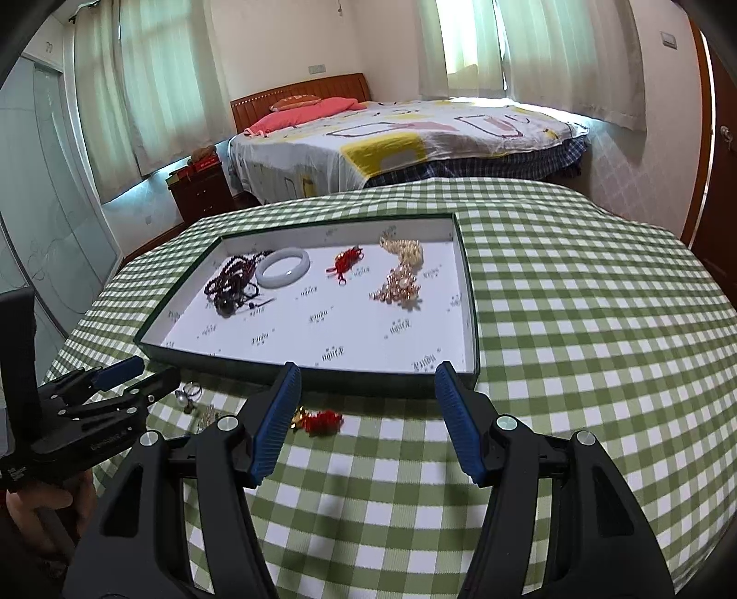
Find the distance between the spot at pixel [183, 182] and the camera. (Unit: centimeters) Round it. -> 168
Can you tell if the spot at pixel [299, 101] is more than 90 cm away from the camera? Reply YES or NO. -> YES
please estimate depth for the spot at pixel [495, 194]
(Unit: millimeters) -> 453
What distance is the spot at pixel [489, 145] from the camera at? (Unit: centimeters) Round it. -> 74
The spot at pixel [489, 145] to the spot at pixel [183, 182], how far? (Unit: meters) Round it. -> 2.04
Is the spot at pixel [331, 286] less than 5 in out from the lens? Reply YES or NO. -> NO
